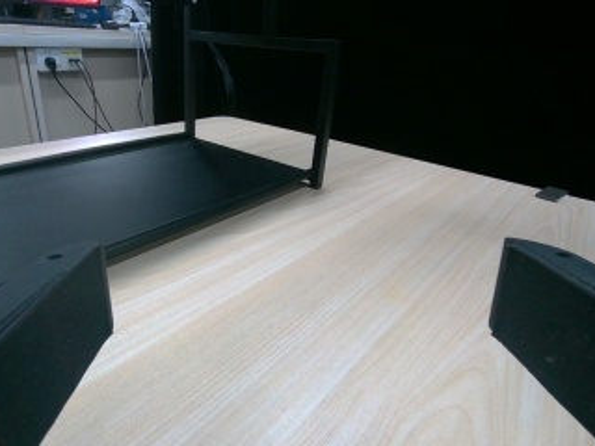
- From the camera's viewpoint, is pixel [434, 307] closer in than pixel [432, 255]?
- yes
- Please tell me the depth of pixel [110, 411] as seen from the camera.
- 151 mm
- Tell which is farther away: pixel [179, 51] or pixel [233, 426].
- pixel [179, 51]
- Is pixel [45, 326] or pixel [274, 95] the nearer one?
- pixel [45, 326]
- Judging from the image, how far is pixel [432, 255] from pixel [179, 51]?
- 1237 mm
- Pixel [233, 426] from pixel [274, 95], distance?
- 1331 mm
